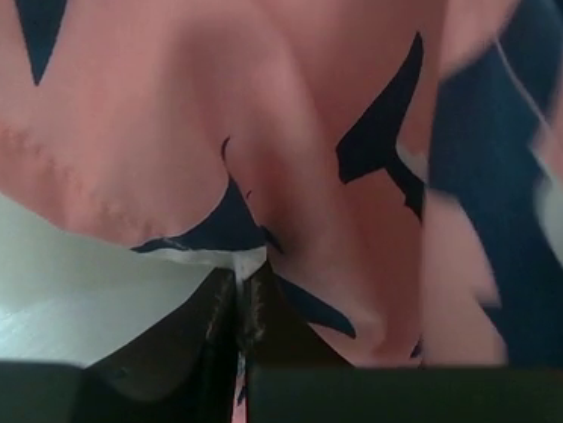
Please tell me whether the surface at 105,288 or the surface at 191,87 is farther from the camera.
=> The surface at 105,288
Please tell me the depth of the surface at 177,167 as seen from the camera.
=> Approximately 10.1cm
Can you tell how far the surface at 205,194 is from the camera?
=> Approximately 10.8cm
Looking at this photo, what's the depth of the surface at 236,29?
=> Approximately 10.0cm
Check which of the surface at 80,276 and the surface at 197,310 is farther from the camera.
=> The surface at 80,276
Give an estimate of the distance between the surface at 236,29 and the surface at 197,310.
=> Approximately 4.8cm
